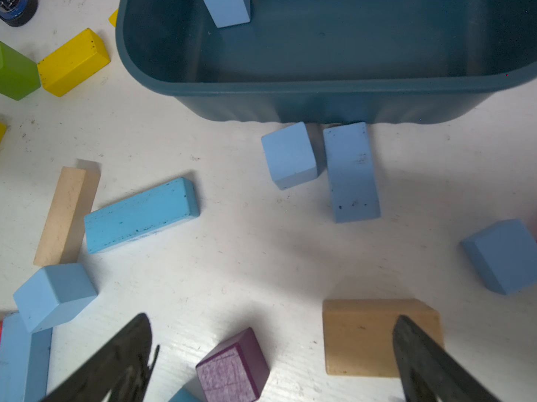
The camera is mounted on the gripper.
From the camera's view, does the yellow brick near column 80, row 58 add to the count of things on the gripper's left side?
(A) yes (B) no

A

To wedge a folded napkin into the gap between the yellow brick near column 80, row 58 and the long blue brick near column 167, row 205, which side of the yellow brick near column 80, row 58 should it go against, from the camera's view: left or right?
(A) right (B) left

A

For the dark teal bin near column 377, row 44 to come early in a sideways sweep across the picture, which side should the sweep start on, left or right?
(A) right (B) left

A

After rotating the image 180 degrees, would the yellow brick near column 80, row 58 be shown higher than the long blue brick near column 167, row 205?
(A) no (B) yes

A

